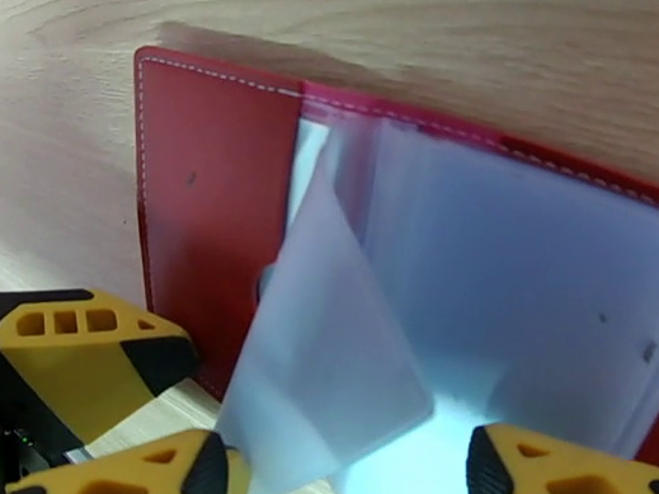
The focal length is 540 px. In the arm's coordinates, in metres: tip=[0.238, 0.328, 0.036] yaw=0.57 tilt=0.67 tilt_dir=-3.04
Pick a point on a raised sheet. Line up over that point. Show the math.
Raised sheet: at (323, 362)
Where the gripper would land: (379, 428)
Gap right in the picture ≈ -0.012 m
Gap up in the picture ≈ 0.013 m
Picture right, in the arm's axes = (cos(yaw), sin(yaw)) = (cos(0.57), sin(0.57)) = (0.842, 0.540)
Picture up, in the arm's axes = (-sin(yaw), cos(yaw)) = (-0.540, 0.842)
Move = gap right · picture right + gap up · picture up = -0.012 · (0.842, 0.540) + 0.013 · (-0.540, 0.842) = (-0.017, 0.004) m
Target = tip + move = (0.238, 0.328) + (-0.017, 0.004) = (0.221, 0.332) m
Distance to move = √((-0.017)² + 0.004²) = 0.017 m
Lined up already (within 0.02 m)? 0.017 < 0.02, so yes
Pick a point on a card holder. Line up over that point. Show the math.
Card holder: at (208, 184)
Where the gripper would land: (379, 428)
Gap right in the picture ≈ -0.061 m
Gap up in the picture ≈ 0.040 m
Picture right, in the arm's axes = (cos(yaw), sin(yaw)) = (cos(0.57), sin(0.57)) = (0.842, 0.540)
Picture up, in the arm's axes = (-sin(yaw), cos(yaw)) = (-0.540, 0.842)
Move = gap right · picture right + gap up · picture up = -0.061 · (0.842, 0.540) + 0.040 · (-0.540, 0.842) = (-0.073, 0.001) m
Target = tip + move = (0.238, 0.328) + (-0.073, 0.001) = (0.165, 0.329) m
Distance to move = √((-0.073)² + 0.001²) = 0.073 m
Lined up already (within 0.02 m)? 0.073 ≥ 0.02, so no
